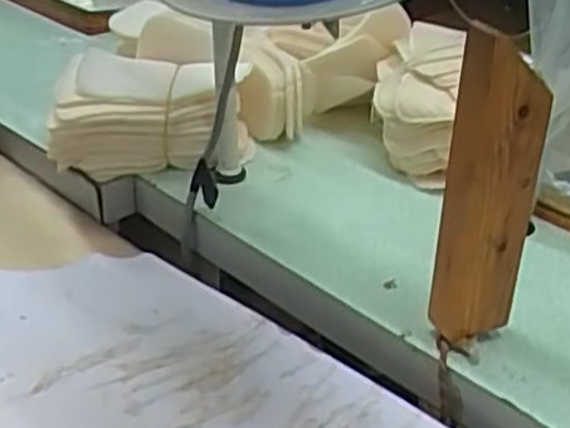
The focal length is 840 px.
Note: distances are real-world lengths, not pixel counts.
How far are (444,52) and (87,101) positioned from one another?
0.930 ft

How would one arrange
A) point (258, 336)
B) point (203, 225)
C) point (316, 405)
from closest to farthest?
point (316, 405), point (258, 336), point (203, 225)

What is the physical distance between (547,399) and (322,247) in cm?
19.2

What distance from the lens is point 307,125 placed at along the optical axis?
0.772 m

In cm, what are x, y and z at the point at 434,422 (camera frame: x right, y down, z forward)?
(9.0, 12.4, 50.1)

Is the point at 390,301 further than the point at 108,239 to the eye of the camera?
No

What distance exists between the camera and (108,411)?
510mm

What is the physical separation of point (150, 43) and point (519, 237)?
15.15 inches

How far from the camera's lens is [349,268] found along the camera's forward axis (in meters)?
0.583

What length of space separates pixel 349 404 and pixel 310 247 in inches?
5.09

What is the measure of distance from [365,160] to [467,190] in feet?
0.839

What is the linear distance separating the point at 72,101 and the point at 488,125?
1.092 feet

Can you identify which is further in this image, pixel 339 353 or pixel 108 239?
pixel 108 239

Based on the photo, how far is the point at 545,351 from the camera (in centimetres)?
51.6

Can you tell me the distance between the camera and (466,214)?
471mm

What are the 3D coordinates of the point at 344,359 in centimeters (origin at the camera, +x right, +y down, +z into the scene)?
(3.8, 9.3, 54.2)

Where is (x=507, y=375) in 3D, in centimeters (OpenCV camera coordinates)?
(13.2, 9.6, 49.5)

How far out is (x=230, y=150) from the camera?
65.8 cm

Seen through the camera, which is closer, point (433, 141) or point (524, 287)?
point (524, 287)

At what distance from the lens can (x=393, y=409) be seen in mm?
510

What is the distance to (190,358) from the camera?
0.544 metres

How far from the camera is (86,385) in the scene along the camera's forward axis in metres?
0.528

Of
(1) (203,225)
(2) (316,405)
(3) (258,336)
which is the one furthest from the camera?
(1) (203,225)
